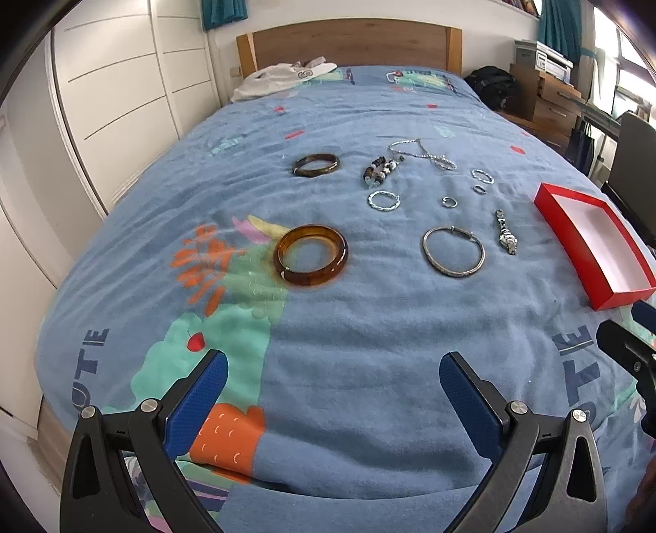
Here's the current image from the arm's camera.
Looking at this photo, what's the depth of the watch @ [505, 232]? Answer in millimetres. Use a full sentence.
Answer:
From the viewpoint of this photo, the watch @ [505, 232] is 251 mm away.
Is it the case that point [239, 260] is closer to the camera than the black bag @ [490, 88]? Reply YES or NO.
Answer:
YES.
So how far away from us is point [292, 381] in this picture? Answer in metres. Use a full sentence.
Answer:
The distance from the camera to point [292, 381] is 0.178 m.
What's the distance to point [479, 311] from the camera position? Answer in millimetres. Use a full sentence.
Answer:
The depth of point [479, 311] is 198 mm.
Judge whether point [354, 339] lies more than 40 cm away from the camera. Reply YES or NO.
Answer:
NO.
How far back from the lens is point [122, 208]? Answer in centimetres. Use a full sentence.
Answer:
In this image, the depth of point [122, 208] is roughly 42.0 cm.
